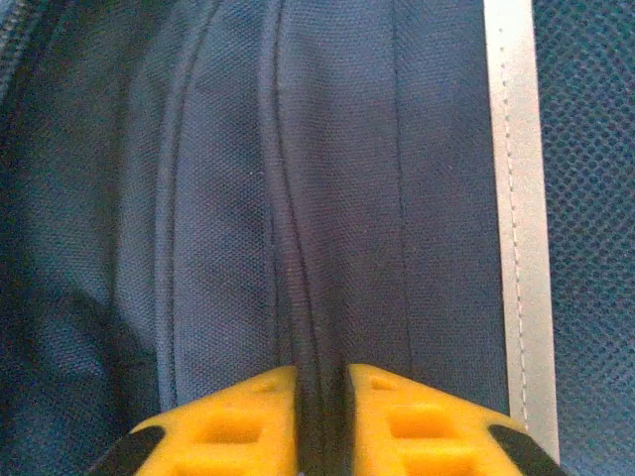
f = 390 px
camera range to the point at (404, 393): 0.074m
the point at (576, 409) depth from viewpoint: 0.086m
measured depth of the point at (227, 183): 0.089m
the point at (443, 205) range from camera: 0.089m
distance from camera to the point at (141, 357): 0.091m
